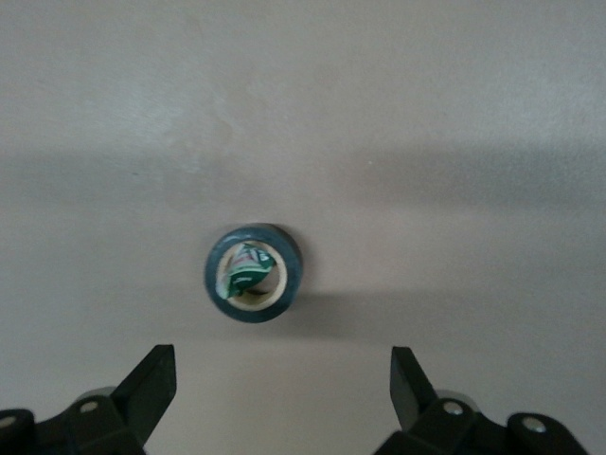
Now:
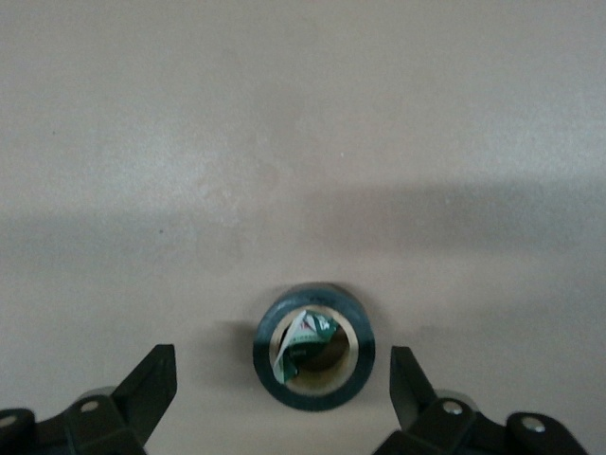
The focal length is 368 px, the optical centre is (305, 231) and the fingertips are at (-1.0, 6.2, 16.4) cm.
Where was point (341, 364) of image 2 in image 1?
[275, 288]
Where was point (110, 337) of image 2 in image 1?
[93, 259]
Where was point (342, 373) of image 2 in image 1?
[273, 295]
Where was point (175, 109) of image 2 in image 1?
[146, 68]
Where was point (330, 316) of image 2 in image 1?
[265, 249]
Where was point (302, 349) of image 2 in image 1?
[248, 276]
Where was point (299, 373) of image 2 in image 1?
[242, 294]
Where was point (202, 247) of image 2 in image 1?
[168, 189]
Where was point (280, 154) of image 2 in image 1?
[234, 114]
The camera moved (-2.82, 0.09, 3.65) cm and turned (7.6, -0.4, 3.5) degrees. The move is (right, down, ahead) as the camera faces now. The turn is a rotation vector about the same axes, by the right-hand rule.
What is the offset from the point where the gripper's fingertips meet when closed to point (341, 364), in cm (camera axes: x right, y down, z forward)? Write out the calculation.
Match in image 1: (275, 288)
Lens distortion: small
With the camera's turn undone = (275, 288) rotated by (-7.6, 0.4, -3.5) degrees = (282, 341)
Shift in x = 282 - 341 = -59 px
Pixels from centre = 282 - 305 = -23 px
Depth = (focal length × move right - pixels from centre × move ahead) / shift = (368 × (-2.82) - (-23) × 3.65) / (-59) = (-1037.76 - (-83.95)) / (-59) = -953.81 / (-59) = 16.2 cm
Right of the camera = (x - centre x) × depth / focal length = (341 - 305) × 16.2 / 368 = 1.6 cm
Down from the camera = (y - centre y) × depth / focal length = (364 - 231) × 16.2 / 368 = 5.9 cm
Offset = (right, down, depth) - fingertips = (1.6, 5.9, 16.2) - (-1.0, 6.2, 16.4) = (2.6, -0.3, -0.2) cm
Would closing now pinch that exact spot? maybe
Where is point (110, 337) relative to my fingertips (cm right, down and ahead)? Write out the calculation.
Match in image 1: (93, 259)
Lens distortion: small, but the parallax is too slight for a reliable depth
Depth ≈ 18.4 cm
Right of the camera ≈ -9.9 cm
Down from the camera ≈ 5.4 cm
Offset = (right, down, depth) - fingertips = (-9.9, 5.4, 18.4) - (-1.0, 6.2, 16.4) = (-8.9, -0.8, 2.0) cm
Would closing now pinch that exact spot? no
